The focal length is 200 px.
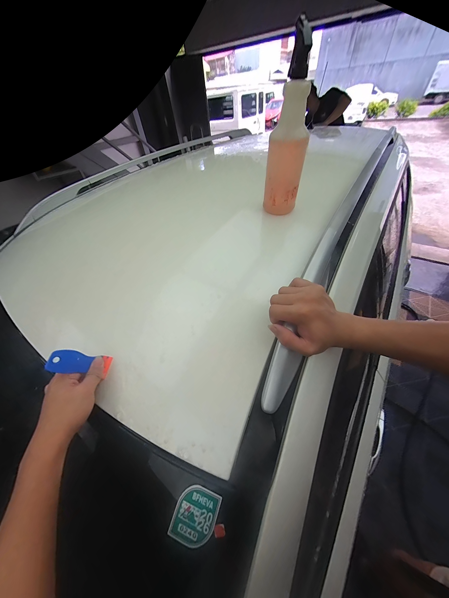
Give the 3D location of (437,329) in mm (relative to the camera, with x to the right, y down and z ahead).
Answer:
(283, 41, 264)

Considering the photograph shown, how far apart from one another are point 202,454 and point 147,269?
3.432ft

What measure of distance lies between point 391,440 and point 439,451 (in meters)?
0.339

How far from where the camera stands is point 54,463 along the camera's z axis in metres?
0.250

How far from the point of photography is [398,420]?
1.514 metres

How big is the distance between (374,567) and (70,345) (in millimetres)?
1621

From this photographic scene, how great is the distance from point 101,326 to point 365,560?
158.5 cm

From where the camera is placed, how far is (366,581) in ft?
2.630

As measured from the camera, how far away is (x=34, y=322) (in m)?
0.871

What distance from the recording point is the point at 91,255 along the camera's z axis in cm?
102.7

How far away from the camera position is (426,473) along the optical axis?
4.299 feet

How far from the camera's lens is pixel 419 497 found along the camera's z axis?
3.968 ft

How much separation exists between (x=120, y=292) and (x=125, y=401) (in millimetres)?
917

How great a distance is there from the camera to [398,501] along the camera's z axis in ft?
4.152

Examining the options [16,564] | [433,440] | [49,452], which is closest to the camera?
[16,564]

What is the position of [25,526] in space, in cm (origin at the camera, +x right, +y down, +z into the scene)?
(-20.7, 23.7, 20.8)

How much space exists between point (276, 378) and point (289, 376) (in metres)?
0.022

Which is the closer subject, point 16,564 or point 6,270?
point 16,564

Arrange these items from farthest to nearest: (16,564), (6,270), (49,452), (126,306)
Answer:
(126,306) → (6,270) → (49,452) → (16,564)

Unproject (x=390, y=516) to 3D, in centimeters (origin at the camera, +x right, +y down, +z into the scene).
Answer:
(104.1, 136.7, 125.2)

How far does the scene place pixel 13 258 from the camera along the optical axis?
80.2 cm

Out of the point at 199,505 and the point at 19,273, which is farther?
the point at 19,273
